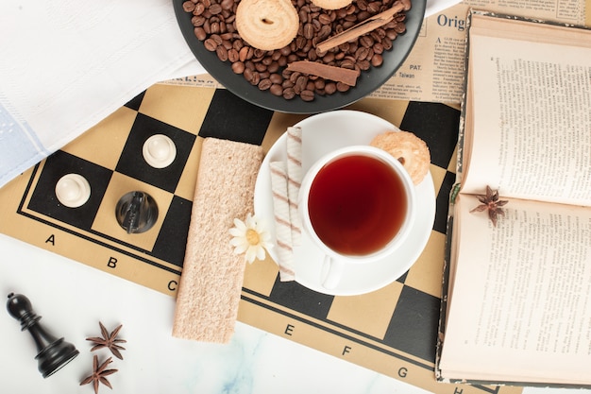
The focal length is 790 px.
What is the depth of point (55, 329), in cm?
65.8
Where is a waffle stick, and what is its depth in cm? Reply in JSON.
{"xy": [212, 242], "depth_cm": 65.1}
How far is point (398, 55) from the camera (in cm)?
60.4
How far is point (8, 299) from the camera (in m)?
0.640
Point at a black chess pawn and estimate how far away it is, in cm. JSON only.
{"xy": [42, 338], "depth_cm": 63.8}
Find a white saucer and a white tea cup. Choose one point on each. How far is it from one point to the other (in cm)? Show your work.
White saucer: pixel (309, 253), depth ≈ 62.0 cm
White tea cup: pixel (355, 208), depth ≈ 59.3 cm
Gap across the image ≈ 5.0 cm
Depth gap = 62.0 - 59.3 = 2.7 cm
Straight-line distance = √(gap across the image² + depth gap²) = √(5.0² + 2.7²) = 5.7 cm
